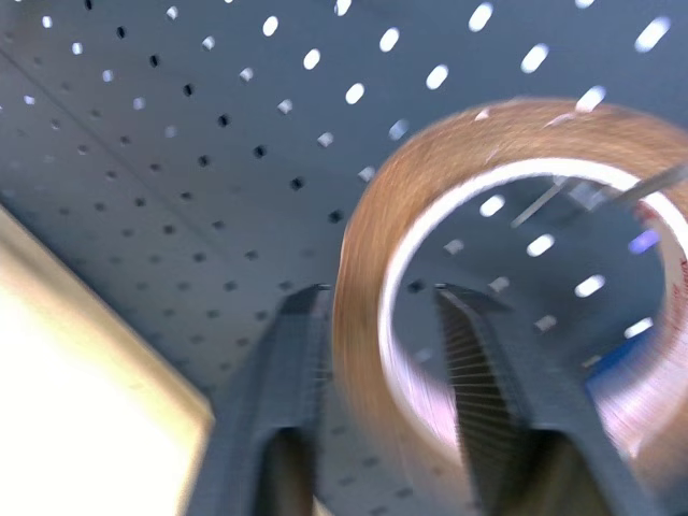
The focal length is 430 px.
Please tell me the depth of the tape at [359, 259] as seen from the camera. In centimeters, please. It's roughly 11.2 cm from the lens.
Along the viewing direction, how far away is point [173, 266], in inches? The camera is 9.2 in from point [173, 266].
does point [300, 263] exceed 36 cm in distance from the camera no
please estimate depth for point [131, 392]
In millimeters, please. Maybe 250 mm.
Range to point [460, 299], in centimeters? Around 8.7 cm.
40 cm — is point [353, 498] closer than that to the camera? yes
